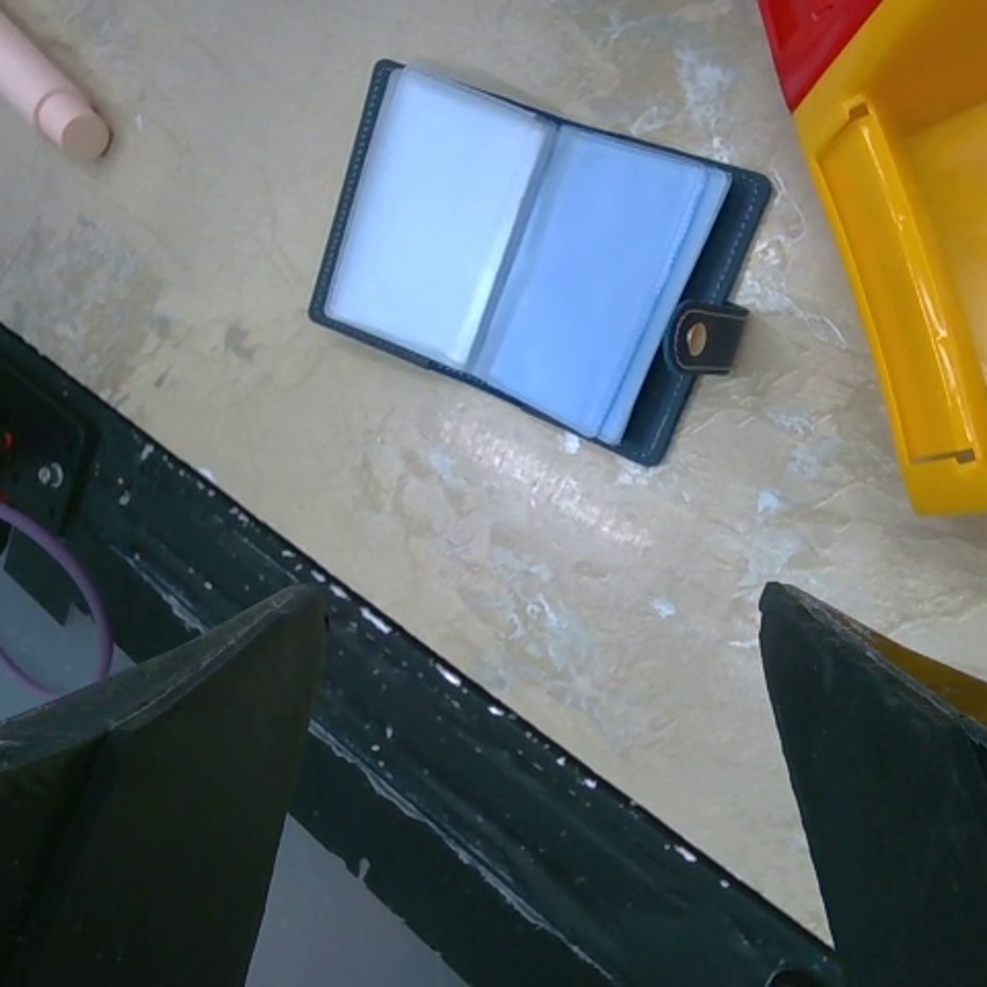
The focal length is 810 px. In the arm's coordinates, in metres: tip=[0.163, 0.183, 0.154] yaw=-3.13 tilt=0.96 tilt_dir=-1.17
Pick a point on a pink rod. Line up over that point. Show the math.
Pink rod: pixel (50, 93)
Where the gripper would land: (746, 552)
Offset right in the image: about -0.339 m
Offset up in the image: about 0.222 m
Image right, in the arm's axes = (cos(yaw), sin(yaw)) = (cos(-3.13), sin(-3.13)) = (-1.000, -0.012)
Image up, in the arm's axes = (-sin(yaw), cos(yaw)) = (0.012, -1.000)
Move = offset right * image right + offset up * image up = -0.339 * (-1.000, -0.012) + 0.222 * (0.012, -1.000) = (0.342, -0.218) m
Target = tip + move = (0.163, 0.183) + (0.342, -0.218) = (0.505, -0.035) m
Length of the move = sqrt(0.342^2 + (-0.218)^2) = 0.406 m
Lined up to begin with (within 0.02 m)? 0.406 >= 0.02, so no
